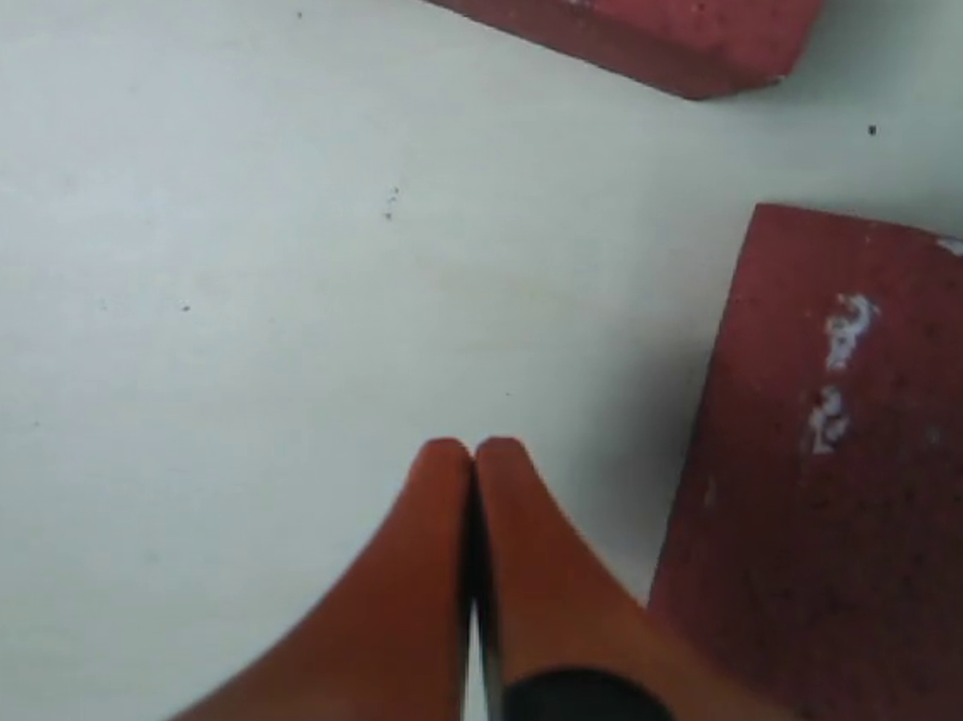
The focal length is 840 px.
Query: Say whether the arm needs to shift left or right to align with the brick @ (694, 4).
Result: For the brick @ (694, 4), it's right.
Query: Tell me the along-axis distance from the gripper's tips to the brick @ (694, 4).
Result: Estimated 0.03 m.
